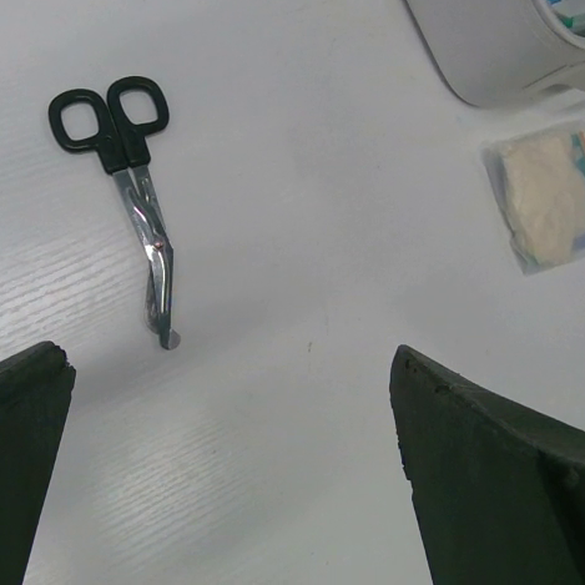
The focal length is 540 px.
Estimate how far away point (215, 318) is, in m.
0.297
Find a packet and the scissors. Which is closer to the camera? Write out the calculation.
Packet: at (554, 166), depth ~ 37.3 cm
Scissors: at (121, 147), depth ~ 28.6 cm
Comparison: 28.6 < 37.3
Answer: scissors
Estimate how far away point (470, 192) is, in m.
0.361
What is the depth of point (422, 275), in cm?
34.2
